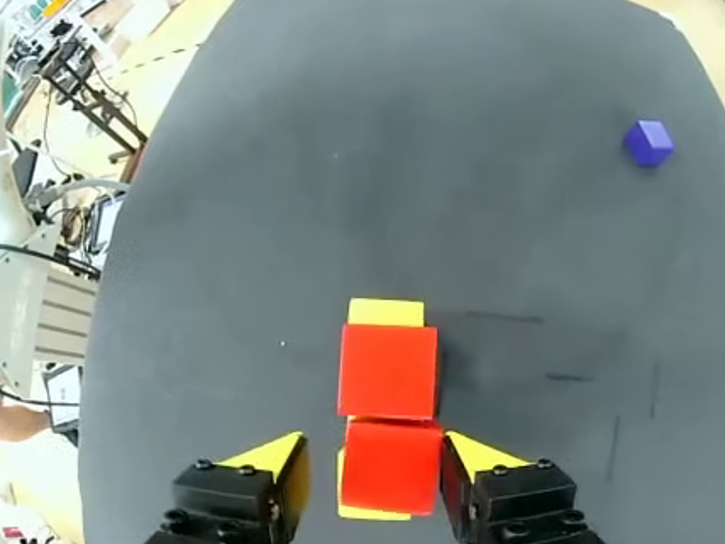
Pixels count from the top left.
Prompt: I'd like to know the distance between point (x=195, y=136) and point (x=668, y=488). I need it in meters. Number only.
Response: 0.521

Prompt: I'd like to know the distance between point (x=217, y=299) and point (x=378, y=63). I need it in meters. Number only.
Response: 0.256

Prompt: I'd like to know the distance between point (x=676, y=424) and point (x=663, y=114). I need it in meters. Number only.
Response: 0.294

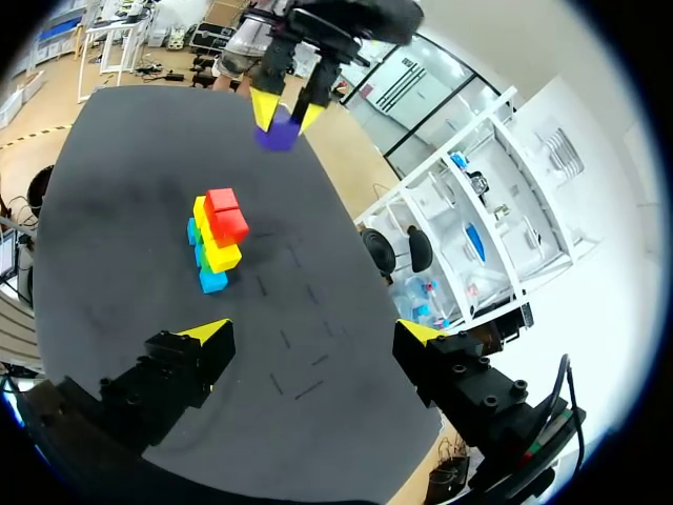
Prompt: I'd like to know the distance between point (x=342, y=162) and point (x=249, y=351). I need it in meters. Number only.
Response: 2.344

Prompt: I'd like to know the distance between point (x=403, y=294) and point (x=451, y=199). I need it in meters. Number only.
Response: 0.728

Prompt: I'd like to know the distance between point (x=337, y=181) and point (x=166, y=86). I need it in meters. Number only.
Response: 1.800

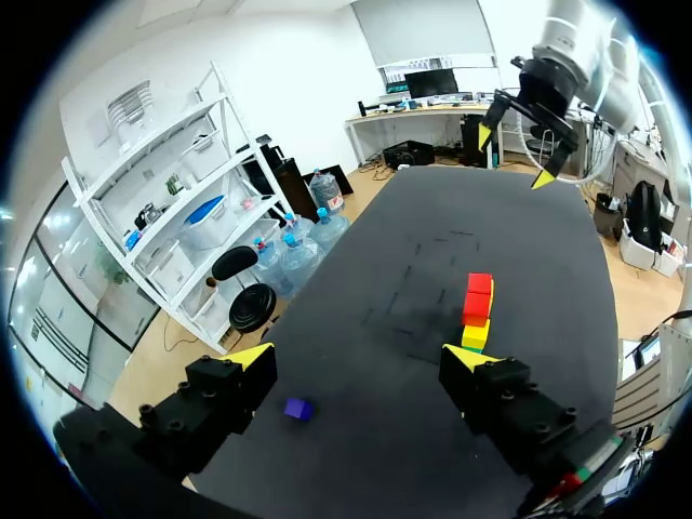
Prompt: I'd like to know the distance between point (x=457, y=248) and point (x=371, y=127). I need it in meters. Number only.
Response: 3.095

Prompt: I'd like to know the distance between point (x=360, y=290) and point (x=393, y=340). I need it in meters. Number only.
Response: 0.133

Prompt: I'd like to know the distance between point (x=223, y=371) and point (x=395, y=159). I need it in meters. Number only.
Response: 2.807

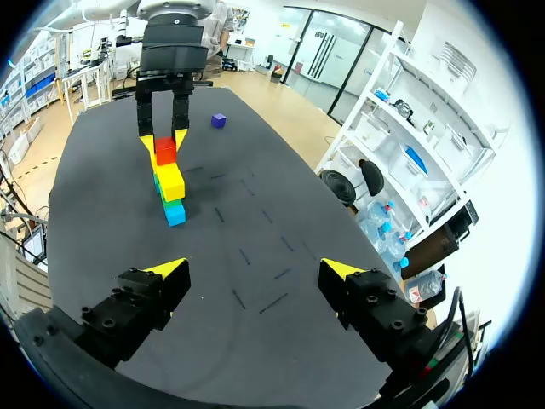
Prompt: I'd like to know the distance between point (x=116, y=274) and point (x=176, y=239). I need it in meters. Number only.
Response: 0.124

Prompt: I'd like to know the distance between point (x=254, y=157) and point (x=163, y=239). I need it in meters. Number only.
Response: 0.292

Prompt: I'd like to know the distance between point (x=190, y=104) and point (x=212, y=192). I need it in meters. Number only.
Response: 0.399

